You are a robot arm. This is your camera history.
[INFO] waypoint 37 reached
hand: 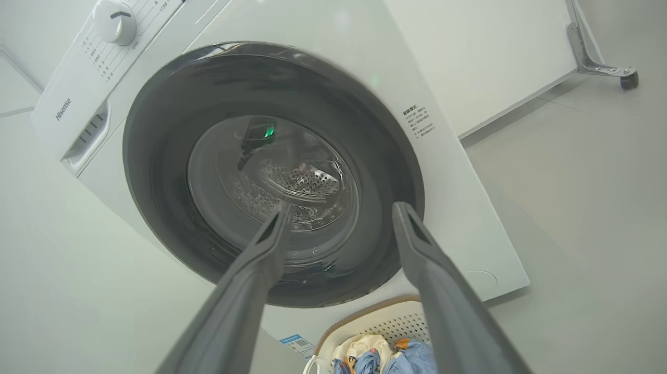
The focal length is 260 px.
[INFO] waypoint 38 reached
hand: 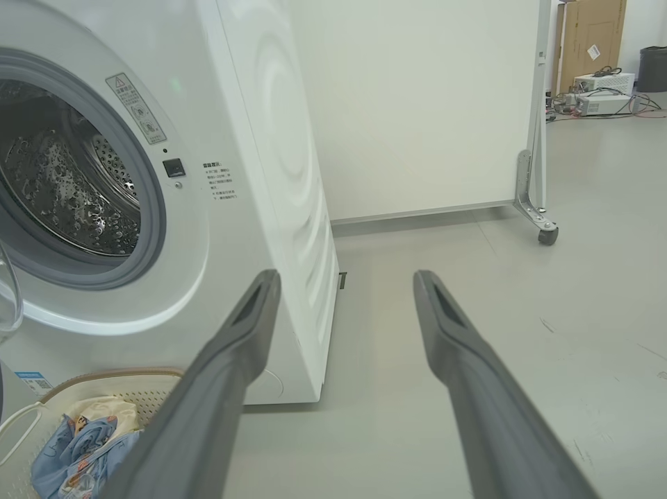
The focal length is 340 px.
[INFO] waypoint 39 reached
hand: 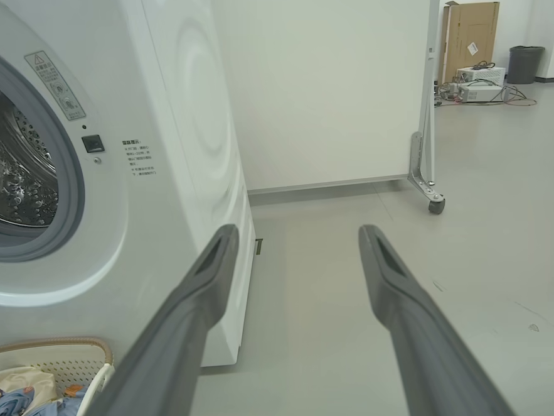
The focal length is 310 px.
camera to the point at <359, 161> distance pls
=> approximately 1069mm
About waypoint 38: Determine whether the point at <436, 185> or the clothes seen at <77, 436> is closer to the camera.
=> the clothes seen at <77, 436>
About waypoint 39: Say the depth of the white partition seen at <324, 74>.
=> approximately 937mm
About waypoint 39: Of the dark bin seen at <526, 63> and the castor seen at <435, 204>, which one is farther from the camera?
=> the dark bin
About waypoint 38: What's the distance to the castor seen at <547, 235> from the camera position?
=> approximately 937mm
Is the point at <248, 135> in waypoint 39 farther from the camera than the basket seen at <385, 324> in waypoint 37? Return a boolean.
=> true
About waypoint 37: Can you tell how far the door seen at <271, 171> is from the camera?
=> approximately 459mm
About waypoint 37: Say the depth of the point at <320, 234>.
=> approximately 510mm
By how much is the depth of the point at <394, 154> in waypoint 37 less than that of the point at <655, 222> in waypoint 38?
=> 623mm
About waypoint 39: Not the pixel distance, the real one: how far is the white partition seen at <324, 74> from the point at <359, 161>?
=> approximately 307mm
